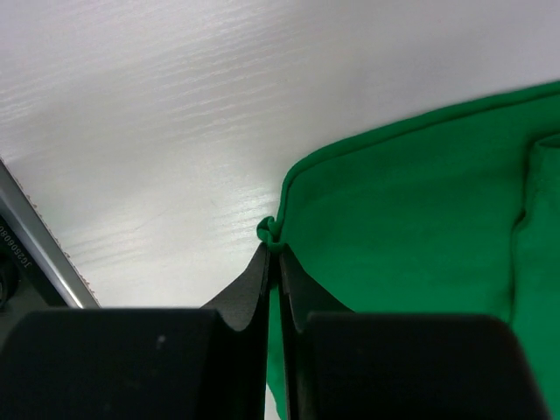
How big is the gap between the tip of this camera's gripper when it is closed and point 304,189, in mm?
37

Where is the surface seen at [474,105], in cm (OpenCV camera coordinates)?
(8.2, -4.5, 14.4)

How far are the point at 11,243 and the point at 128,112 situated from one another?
11.4cm

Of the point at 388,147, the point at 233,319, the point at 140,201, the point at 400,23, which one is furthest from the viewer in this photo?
the point at 140,201

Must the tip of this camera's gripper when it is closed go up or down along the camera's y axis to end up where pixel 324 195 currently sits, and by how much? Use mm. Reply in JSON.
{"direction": "up", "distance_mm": 26}

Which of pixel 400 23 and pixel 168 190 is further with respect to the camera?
pixel 168 190

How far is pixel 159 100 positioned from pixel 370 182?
0.342ft

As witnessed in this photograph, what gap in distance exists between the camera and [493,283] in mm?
182

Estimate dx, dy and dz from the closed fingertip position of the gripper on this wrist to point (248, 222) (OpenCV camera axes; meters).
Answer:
(-0.013, -0.013, 0.030)

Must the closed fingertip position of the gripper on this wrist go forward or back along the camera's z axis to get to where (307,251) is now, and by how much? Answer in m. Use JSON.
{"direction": "forward", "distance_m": 0.033}

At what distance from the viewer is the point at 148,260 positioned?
197 mm

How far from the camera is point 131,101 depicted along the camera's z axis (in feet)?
0.509

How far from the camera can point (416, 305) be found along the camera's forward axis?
0.636 feet

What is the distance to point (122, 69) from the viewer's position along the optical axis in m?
0.149

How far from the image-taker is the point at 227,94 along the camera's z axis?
150 mm

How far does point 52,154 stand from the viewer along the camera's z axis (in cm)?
17.1

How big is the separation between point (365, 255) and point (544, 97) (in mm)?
103

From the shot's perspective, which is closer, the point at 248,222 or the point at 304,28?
the point at 304,28

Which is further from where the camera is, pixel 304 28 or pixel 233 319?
pixel 304 28

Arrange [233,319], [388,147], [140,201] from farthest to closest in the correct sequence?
1. [140,201]
2. [388,147]
3. [233,319]

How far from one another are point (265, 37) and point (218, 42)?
20 millimetres

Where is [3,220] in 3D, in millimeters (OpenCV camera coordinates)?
(-155, 5, 190)

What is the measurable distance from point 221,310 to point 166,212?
0.372 feet

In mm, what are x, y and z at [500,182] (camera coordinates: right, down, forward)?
(102, -14, 158)

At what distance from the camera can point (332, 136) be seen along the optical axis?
0.156m

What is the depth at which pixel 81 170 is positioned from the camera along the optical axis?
174 millimetres

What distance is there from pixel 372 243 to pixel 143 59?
0.138m
